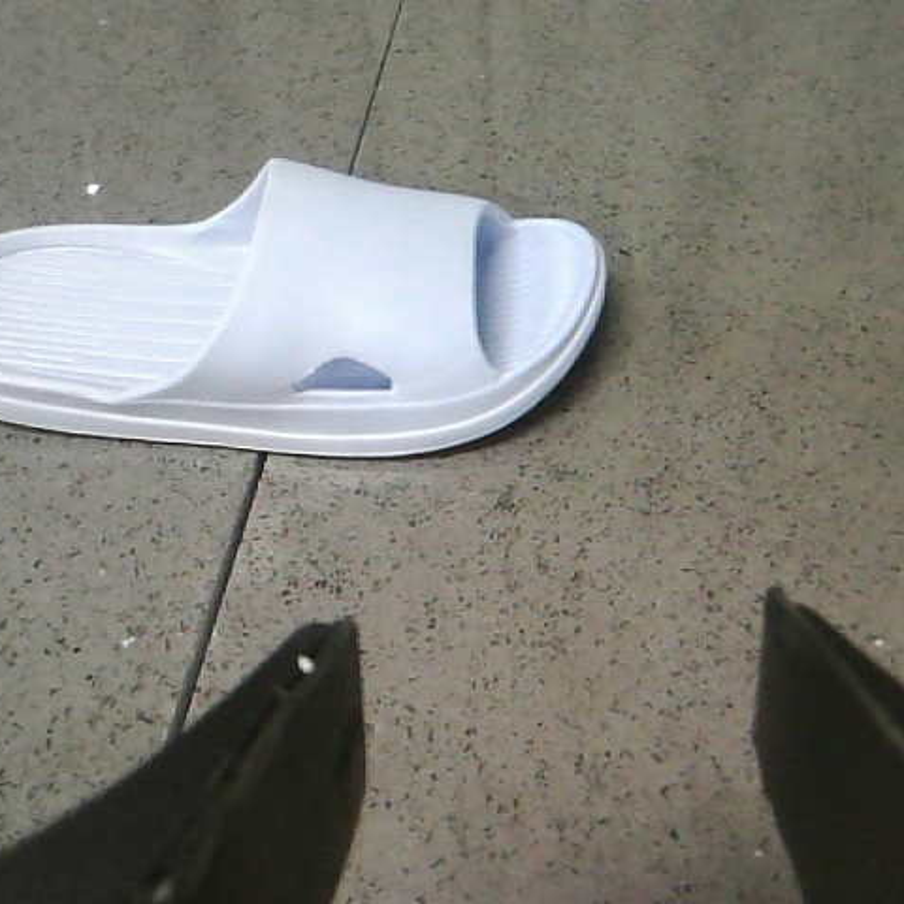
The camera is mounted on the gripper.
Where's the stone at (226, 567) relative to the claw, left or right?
left
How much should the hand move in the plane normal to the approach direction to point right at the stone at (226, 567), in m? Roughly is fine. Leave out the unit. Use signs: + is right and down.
(-0.10, 0.07)
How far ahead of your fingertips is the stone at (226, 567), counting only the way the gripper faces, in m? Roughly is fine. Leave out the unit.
0.16
